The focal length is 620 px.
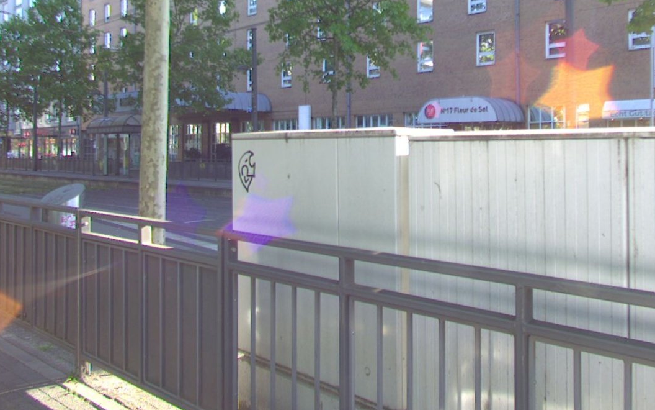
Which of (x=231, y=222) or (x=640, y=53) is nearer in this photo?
(x=231, y=222)

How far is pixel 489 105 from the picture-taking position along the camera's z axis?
28.4m

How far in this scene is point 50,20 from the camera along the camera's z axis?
38057 mm

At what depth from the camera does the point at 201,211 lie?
1723 centimetres

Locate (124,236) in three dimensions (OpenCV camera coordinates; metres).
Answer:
(-3.29, 0.49, 10.24)

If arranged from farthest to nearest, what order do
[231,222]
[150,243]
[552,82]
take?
[552,82] → [231,222] → [150,243]

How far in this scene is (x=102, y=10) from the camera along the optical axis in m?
61.3

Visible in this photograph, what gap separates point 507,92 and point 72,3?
91.5ft

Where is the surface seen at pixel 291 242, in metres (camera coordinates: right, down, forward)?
(-0.64, 0.64, 11.14)

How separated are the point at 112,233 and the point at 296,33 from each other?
12002 mm

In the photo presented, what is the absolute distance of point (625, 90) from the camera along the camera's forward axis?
26.7m

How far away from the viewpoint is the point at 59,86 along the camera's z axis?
128 ft

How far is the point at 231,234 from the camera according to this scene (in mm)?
12374

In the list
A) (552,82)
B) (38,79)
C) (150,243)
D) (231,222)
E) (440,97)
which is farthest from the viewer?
(38,79)

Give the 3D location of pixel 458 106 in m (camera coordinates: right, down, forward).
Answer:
(6.36, -4.63, 29.55)

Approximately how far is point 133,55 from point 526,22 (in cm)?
1886

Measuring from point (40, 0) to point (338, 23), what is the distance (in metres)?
26.3

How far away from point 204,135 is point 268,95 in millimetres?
8315

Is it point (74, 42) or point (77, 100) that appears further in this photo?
point (74, 42)

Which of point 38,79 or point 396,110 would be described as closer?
point 396,110

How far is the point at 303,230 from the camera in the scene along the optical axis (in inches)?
508

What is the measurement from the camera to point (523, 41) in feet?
98.2

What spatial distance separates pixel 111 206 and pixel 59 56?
69.5 feet
